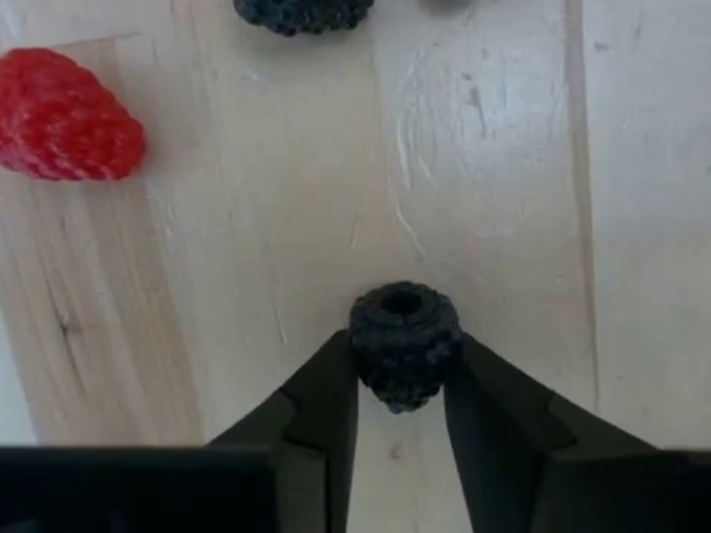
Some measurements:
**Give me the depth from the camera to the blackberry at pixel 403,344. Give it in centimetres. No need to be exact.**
8

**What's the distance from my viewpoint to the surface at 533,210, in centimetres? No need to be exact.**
10

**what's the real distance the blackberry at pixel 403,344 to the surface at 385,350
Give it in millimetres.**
3

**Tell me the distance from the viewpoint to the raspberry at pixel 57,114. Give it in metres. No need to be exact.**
0.08

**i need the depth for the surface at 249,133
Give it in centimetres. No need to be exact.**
10

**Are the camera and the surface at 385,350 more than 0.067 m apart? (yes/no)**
yes

